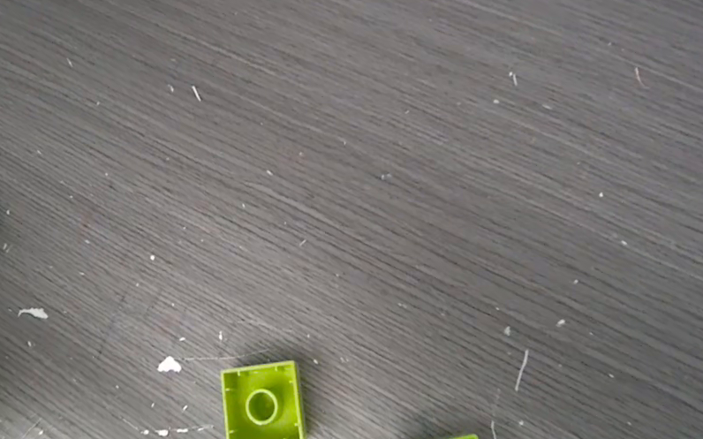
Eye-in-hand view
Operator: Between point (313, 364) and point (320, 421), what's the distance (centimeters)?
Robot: roughly 2.3 centimeters
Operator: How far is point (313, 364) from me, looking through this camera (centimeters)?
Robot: roughly 26.2 centimeters
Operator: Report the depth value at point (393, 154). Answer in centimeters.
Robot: roughly 28.7 centimeters
